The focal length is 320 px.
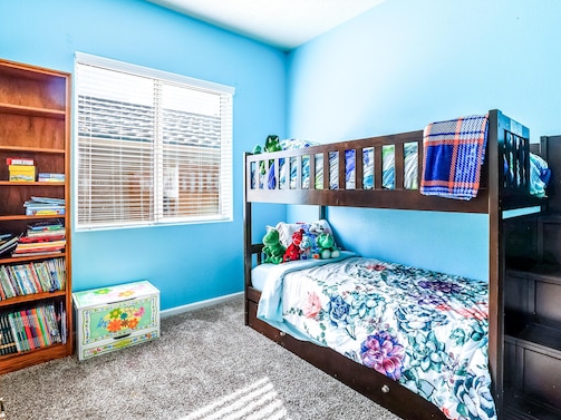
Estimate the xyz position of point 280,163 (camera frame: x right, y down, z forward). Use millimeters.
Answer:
(0, -363, 2473)

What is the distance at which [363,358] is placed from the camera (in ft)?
5.82

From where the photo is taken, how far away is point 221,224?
3.27 meters

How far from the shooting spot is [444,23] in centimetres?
238

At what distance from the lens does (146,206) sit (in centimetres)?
282

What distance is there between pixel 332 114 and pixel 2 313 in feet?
10.0

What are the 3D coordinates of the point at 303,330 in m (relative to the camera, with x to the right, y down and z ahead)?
(0.16, 0.79, 2.16)

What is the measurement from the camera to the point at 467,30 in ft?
7.43

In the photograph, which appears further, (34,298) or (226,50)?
(226,50)

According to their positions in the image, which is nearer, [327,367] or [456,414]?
[456,414]

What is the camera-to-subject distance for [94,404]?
176cm

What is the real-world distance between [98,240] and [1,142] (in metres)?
0.91

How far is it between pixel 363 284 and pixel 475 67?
1.72 metres

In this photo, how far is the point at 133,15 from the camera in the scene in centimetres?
263

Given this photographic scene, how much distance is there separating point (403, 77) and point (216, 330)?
2589 mm

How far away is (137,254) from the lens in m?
2.76

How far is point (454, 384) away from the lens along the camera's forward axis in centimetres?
142

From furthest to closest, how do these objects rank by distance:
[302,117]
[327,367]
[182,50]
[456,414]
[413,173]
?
[302,117] → [182,50] → [327,367] → [413,173] → [456,414]

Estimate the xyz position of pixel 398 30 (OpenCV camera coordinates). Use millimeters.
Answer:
(990, -1507, 2656)

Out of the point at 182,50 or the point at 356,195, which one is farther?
the point at 182,50

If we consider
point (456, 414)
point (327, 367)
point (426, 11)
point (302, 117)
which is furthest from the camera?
point (302, 117)

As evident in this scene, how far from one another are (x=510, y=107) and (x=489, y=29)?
1.87 ft

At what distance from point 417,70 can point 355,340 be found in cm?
211
